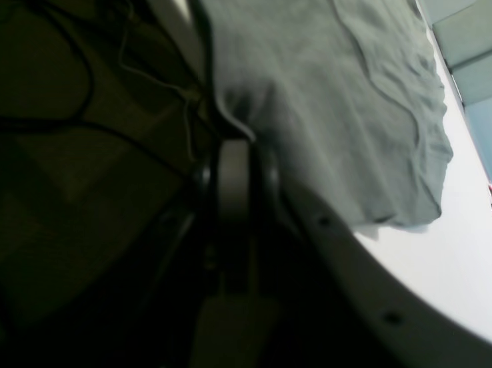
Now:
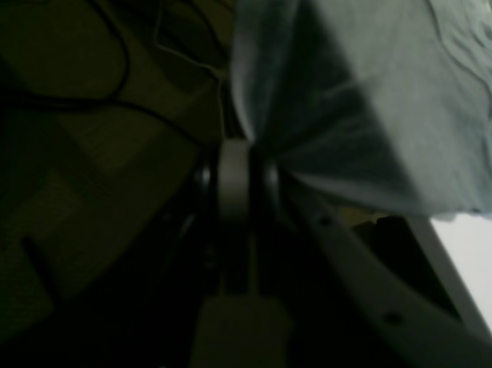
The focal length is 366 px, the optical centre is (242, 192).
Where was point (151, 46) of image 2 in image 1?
[116, 67]
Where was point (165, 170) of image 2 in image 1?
[130, 191]
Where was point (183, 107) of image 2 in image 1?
[149, 127]
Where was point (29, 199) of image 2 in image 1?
out of view
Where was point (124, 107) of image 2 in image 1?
[87, 127]
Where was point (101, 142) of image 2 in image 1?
[62, 163]
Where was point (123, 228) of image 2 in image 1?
[84, 251]
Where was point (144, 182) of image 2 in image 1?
[107, 202]
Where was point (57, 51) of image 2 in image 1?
[17, 71]
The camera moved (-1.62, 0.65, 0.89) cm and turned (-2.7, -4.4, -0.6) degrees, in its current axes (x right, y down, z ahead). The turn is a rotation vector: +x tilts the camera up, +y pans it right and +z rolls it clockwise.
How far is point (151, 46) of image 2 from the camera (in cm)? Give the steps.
In image 1: (116, 67)
Lens distortion: small
Without the rotation = (116, 67) rotated by (2.7, 4.4, 0.6) degrees = (146, 49)
Disparity in x = 146 - 151 = -5 px, too small to triangulate
Depth: about 97.0 cm
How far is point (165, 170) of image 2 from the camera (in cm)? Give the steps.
In image 1: (130, 191)
Lens distortion: small
Without the rotation = (130, 191) rotated by (2.7, 4.4, 0.6) degrees = (160, 173)
Disparity in x = 160 - 165 = -5 px, too small to triangulate
Depth: about 91.5 cm
